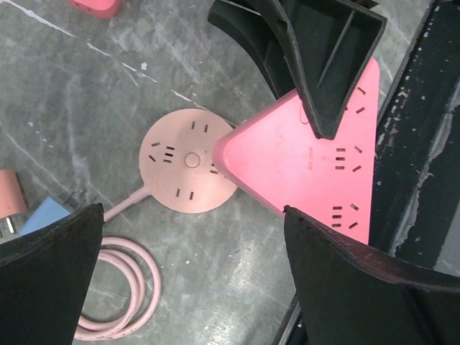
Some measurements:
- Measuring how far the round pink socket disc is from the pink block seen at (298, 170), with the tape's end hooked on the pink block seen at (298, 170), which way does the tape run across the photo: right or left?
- left
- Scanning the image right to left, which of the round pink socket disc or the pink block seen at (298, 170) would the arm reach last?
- the round pink socket disc
